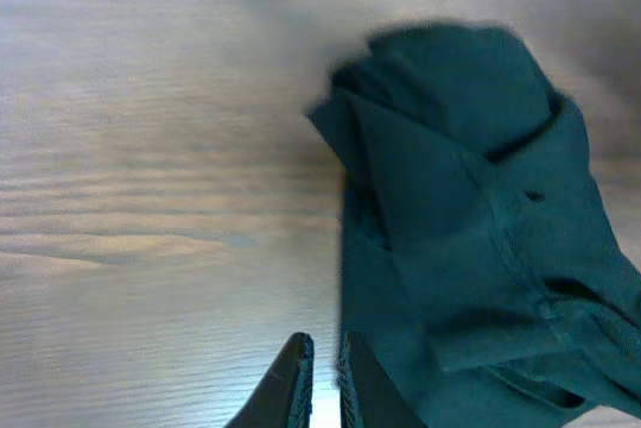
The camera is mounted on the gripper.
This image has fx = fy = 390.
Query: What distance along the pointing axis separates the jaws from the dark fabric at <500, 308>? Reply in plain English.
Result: 129mm in the pointing direction.
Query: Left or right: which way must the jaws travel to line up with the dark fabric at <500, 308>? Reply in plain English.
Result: The answer is right.
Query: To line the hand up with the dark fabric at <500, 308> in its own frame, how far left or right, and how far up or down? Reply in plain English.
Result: Move 119mm right and 95mm down.
